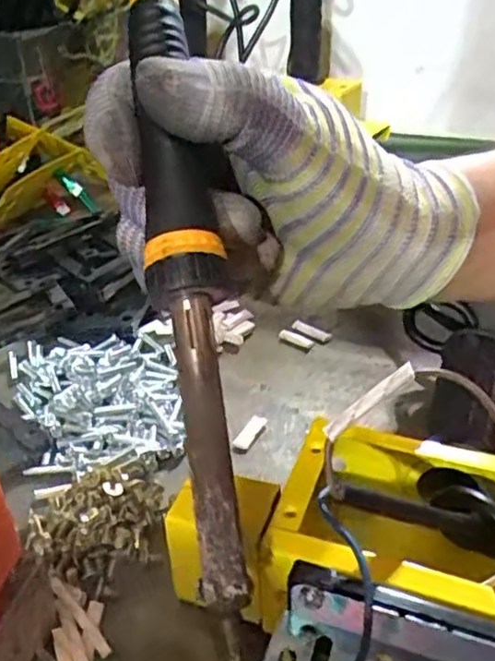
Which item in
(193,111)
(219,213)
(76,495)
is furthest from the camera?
(76,495)

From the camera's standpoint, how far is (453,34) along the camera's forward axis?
0.60 metres

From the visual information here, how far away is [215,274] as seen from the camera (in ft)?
0.61

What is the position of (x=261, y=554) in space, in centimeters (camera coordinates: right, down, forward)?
(0.4, 6.6, 19.2)

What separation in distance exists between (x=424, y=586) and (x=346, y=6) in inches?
23.37

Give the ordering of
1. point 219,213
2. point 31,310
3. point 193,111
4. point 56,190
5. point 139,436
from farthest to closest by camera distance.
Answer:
point 56,190 > point 31,310 > point 139,436 > point 219,213 > point 193,111

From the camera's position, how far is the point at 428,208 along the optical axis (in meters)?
0.24

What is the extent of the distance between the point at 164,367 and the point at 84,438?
0.223ft

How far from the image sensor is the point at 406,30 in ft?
2.03

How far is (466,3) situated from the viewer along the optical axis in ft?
1.92

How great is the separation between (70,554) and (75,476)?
0.04 m

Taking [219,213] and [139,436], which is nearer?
[219,213]

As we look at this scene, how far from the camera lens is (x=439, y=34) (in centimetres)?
60.6

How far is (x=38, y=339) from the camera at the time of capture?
34.7 cm

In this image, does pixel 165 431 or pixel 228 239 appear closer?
pixel 228 239

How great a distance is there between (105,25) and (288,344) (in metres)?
0.42

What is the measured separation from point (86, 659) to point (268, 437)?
0.13 meters

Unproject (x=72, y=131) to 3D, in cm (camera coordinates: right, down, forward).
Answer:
(-15.9, -18.0, 59.0)

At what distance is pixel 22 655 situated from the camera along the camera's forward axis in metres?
0.19

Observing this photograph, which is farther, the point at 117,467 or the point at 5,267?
the point at 5,267

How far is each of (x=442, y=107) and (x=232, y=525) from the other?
0.57m

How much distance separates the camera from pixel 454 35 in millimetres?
604

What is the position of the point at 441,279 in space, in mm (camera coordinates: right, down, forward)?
(76, -20, 264)
